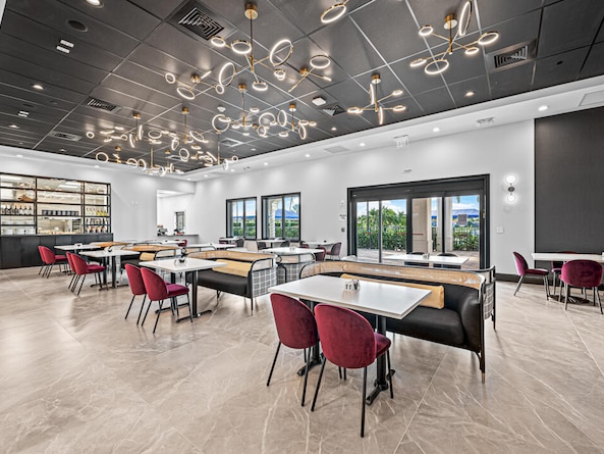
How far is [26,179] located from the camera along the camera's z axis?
9828mm

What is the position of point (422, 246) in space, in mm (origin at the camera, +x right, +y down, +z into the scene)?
(3356, 541, 8262)

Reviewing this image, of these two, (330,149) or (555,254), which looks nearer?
(555,254)

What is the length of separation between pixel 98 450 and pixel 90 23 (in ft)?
14.4

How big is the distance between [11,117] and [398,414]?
9.22 m

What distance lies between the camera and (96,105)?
591 cm

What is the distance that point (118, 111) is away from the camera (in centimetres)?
622

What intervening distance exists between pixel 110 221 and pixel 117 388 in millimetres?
11156

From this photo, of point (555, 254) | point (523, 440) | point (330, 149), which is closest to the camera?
point (523, 440)

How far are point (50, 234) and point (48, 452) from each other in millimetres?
10490

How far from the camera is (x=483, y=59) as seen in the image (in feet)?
14.4

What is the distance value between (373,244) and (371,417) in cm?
725

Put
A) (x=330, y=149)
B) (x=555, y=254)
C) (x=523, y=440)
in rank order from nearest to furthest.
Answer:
1. (x=523, y=440)
2. (x=555, y=254)
3. (x=330, y=149)

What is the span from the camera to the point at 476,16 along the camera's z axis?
3.51m

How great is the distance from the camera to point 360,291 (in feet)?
9.03

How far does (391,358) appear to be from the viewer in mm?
3161

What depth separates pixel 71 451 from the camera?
186 centimetres

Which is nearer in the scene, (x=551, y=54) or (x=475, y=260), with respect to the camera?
(x=551, y=54)

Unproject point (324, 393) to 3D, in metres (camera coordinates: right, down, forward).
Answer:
(0.19, 1.42, 2.51)

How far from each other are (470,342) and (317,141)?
7.02 m

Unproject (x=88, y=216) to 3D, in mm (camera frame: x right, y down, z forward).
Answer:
(-8244, -392, 11217)

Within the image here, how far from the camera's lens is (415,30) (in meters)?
3.73
